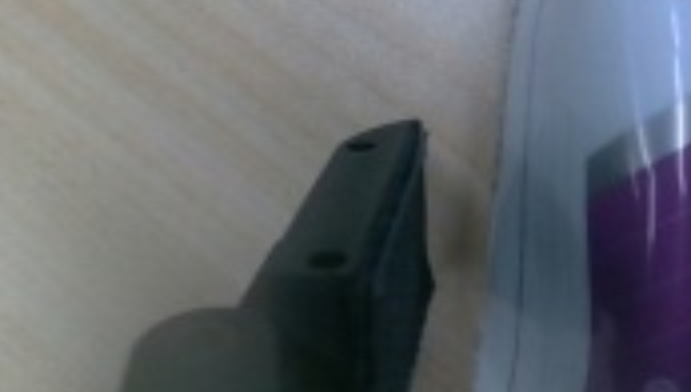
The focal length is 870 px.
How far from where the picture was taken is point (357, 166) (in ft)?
0.282

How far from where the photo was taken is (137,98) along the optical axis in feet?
0.397

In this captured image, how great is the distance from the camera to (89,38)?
0.398ft

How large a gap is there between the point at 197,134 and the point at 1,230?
0.029 m

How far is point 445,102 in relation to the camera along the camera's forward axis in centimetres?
11.4

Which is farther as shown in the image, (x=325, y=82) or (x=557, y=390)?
(x=325, y=82)

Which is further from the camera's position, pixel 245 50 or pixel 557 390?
pixel 245 50

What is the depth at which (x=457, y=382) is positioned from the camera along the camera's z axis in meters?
0.117

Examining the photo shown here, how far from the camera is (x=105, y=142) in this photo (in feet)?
0.401

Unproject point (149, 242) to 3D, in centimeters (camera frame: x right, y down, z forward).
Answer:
(-2.5, 0.6, 12.2)

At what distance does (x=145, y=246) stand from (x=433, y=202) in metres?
0.038

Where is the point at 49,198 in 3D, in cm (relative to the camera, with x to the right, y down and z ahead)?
(-3.8, 0.0, 12.4)

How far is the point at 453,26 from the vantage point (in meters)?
0.113

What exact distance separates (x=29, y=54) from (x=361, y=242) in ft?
0.229

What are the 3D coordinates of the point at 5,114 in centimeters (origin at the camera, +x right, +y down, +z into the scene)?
(-4.3, -1.1, 12.4)

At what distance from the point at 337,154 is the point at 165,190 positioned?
39 millimetres

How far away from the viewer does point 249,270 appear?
12.1 cm

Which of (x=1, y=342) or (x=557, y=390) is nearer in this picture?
(x=557, y=390)

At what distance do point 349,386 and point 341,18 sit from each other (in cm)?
5.9

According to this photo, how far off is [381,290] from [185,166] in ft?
0.181

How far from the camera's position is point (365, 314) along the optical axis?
0.069m
